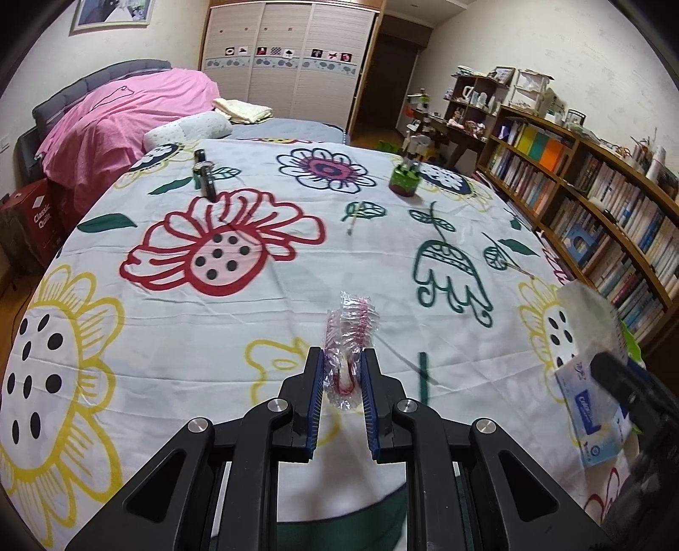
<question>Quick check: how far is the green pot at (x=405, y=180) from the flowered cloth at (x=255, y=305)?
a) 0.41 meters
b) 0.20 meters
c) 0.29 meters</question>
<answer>c</answer>
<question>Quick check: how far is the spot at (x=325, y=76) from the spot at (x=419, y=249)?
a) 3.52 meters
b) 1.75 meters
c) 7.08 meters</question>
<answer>a</answer>
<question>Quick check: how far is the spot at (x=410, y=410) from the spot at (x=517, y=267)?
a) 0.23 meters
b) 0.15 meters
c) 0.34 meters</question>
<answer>c</answer>
